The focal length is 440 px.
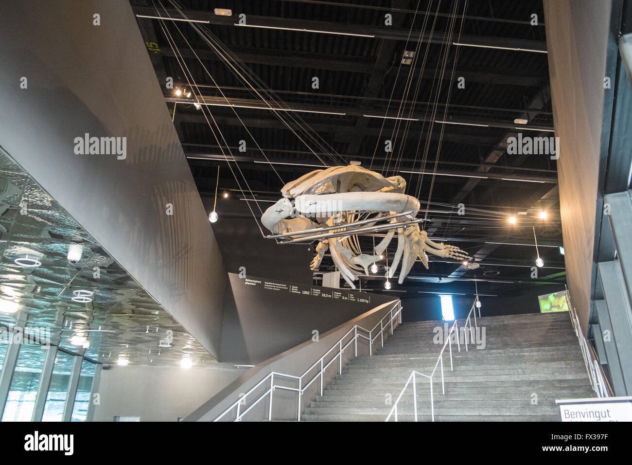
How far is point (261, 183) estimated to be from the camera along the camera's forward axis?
42.1ft

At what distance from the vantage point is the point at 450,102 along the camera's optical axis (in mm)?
8859

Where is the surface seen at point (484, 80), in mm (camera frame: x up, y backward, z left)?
(2767, -7926, -3077)

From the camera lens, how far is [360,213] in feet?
21.6

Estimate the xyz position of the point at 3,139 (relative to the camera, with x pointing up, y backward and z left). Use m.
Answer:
(0.51, -2.37, 1.70)

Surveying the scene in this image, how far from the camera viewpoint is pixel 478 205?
12.7 metres

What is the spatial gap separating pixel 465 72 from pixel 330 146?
11.4 ft

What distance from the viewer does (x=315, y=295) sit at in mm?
12336

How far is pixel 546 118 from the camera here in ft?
30.5

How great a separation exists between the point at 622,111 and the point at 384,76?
216 inches

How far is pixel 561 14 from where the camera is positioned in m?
4.43

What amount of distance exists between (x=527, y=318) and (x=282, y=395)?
22.4ft

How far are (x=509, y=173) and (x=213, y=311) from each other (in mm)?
8117

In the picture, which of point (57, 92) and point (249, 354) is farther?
point (249, 354)

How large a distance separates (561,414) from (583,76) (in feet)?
8.76

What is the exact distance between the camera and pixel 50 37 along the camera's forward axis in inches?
113

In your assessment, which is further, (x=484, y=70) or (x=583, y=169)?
(x=484, y=70)

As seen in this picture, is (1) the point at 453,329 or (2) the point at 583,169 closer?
(2) the point at 583,169

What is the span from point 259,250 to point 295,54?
21.4 feet

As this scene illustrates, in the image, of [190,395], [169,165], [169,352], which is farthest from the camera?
[190,395]

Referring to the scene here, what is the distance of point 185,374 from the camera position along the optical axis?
12055mm

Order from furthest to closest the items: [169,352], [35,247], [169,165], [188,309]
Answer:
[169,352] > [188,309] > [169,165] > [35,247]

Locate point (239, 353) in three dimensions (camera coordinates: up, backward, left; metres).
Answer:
(-3.02, -10.84, 1.91)
